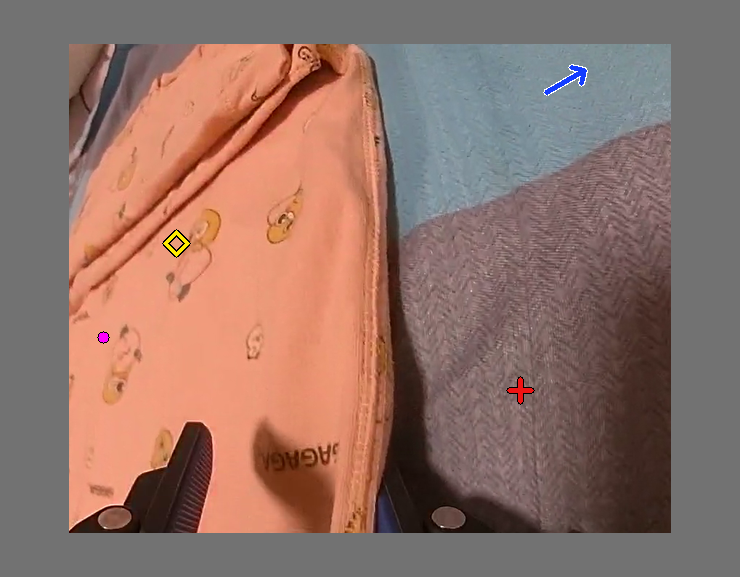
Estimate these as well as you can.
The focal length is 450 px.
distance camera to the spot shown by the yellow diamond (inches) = 8.3
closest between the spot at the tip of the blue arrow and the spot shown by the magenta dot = spot at the tip of the blue arrow
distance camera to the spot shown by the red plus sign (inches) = 3.3
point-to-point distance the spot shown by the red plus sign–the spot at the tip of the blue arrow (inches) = 3.2
